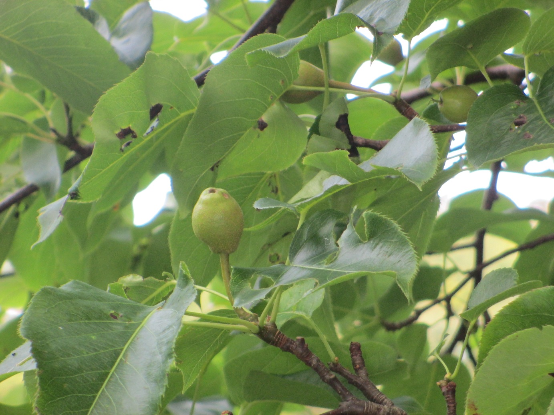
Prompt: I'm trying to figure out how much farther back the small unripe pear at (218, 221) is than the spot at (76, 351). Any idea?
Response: 45 mm

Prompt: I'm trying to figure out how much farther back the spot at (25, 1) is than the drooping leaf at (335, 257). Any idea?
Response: 127 mm

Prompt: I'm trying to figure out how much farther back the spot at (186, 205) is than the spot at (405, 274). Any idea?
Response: 101 mm

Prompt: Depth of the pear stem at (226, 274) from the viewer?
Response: 348 mm

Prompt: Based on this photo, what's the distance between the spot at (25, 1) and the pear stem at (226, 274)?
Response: 204 mm

